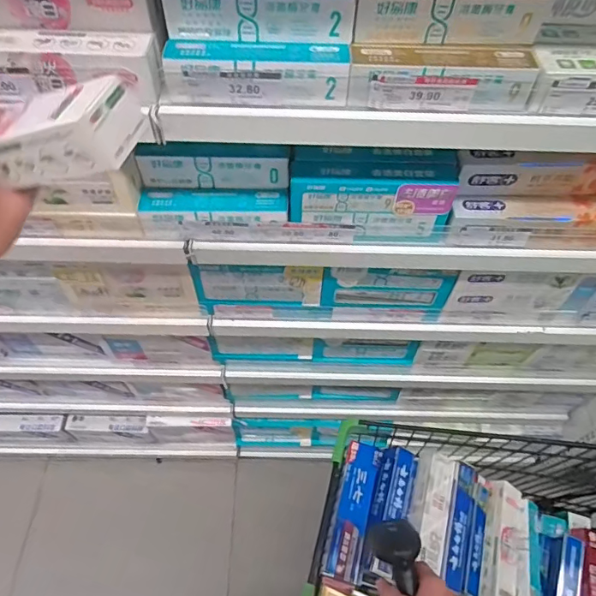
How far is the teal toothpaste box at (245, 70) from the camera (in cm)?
50.9
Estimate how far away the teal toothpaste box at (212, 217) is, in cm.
69.9
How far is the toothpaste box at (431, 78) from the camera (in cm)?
51.2
